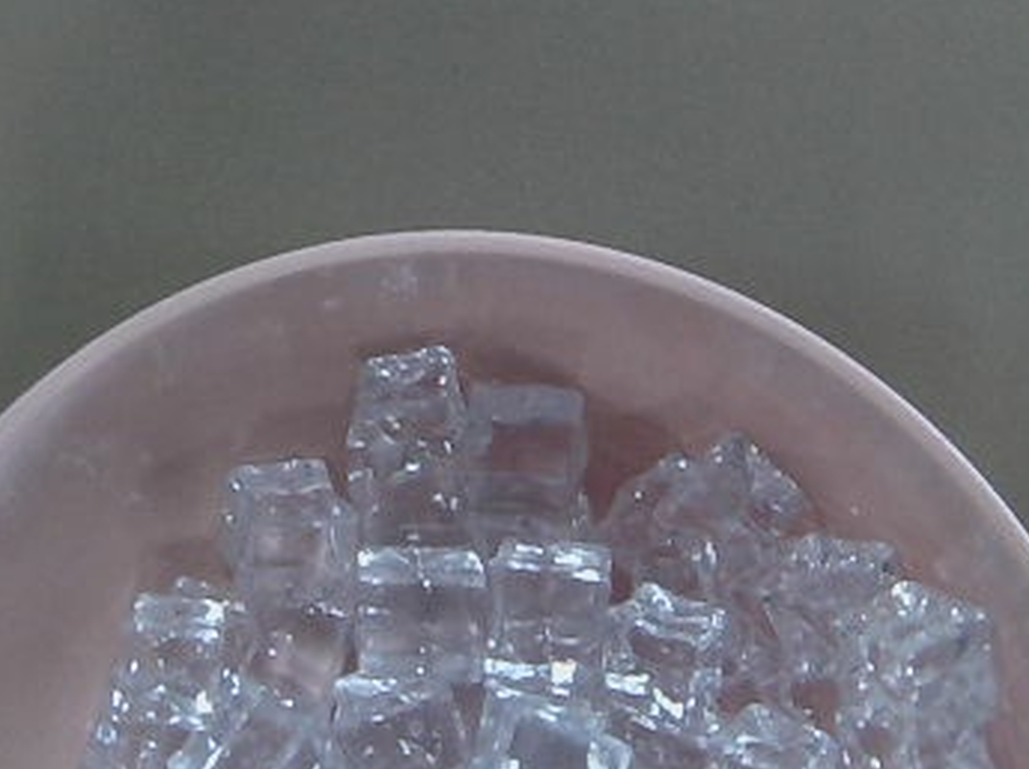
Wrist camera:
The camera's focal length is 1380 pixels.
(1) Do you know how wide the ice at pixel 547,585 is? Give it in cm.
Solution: 2.1 cm
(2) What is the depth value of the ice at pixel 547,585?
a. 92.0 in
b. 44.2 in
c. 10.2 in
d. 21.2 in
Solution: c
